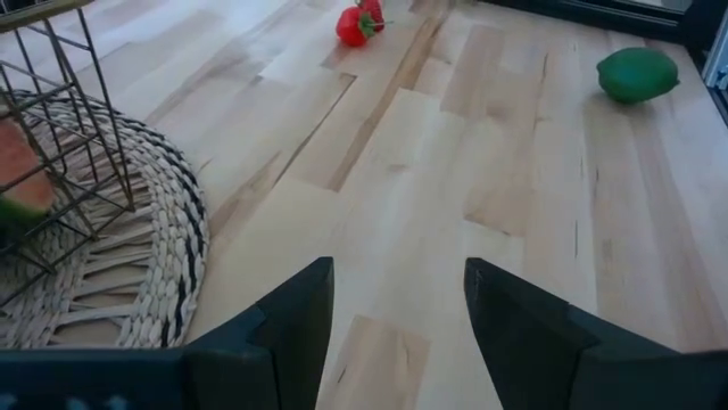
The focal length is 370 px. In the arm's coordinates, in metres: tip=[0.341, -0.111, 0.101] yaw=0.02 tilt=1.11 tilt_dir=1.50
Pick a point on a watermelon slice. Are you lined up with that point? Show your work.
Watermelon slice: at (26, 199)
Spot straight below the gripper: (356, 380)
Gap right in the image: about -0.183 m
Gap up in the image: about 0.078 m
Image right, in the arm's axes = (cos(yaw), sin(yaw)) = (cos(0.02), sin(0.02)) = (1.000, 0.020)
Image up, in the arm's axes = (-sin(yaw), cos(yaw)) = (-0.020, 1.000)
Move = gap right * image right + gap up * image up = -0.183 * (1.000, 0.020) + 0.078 * (-0.020, 1.000) = (-0.185, 0.074) m
Goal = tip + move = (0.341, -0.111) + (-0.185, 0.074) = (0.156, -0.037) m
Length of the move = sqrt((-0.185)^2 + 0.074^2) = 0.199 m
Lined up (within 0.02 m)? 0.199 >= 0.02, so no
